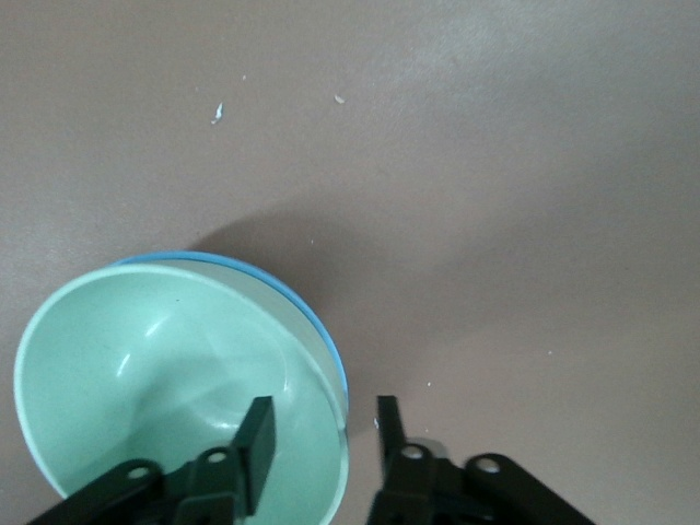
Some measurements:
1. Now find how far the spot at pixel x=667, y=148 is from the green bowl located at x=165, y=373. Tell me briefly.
Roughly 27.3 cm.
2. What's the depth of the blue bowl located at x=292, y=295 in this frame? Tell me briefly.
About 17.4 cm from the camera.
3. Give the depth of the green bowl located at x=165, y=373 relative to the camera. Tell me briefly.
Estimated at 20.7 cm.
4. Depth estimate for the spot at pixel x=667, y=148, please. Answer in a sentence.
It's roughly 20.9 cm from the lens.
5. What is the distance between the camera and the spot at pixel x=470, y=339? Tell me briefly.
Roughly 22.5 cm.
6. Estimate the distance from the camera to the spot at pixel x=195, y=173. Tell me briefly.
Depth: 20.5 cm.
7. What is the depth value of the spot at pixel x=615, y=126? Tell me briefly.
Depth: 20.7 cm.
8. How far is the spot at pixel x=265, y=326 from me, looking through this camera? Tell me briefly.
Approximately 20.8 cm.
